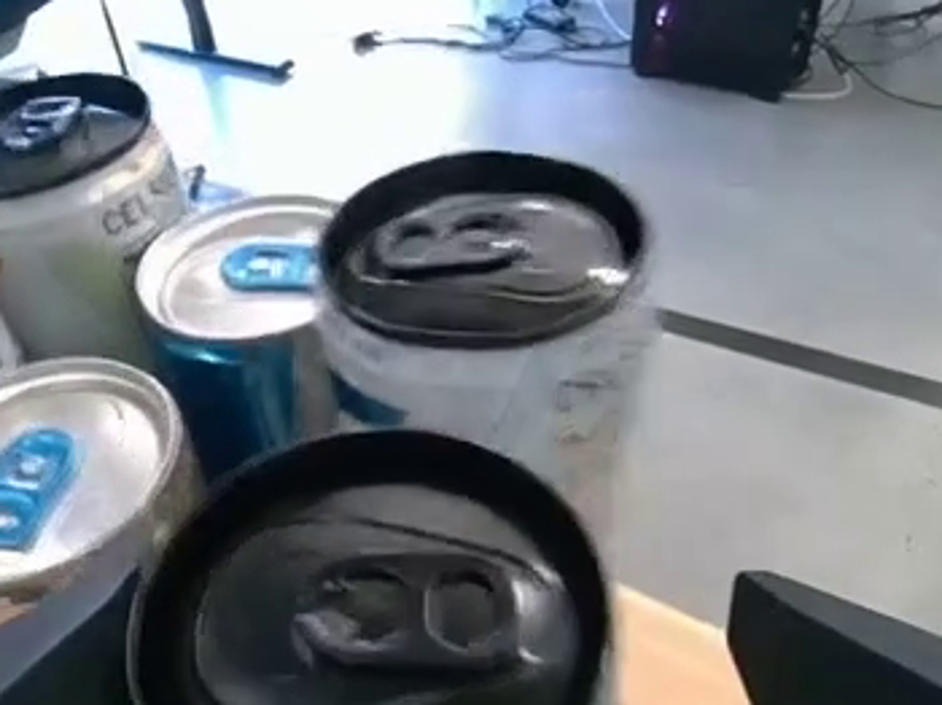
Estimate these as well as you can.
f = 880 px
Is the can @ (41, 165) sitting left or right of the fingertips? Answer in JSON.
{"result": "left"}

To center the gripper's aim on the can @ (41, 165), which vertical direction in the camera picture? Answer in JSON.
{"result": "up"}

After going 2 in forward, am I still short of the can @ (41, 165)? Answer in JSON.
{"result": true}

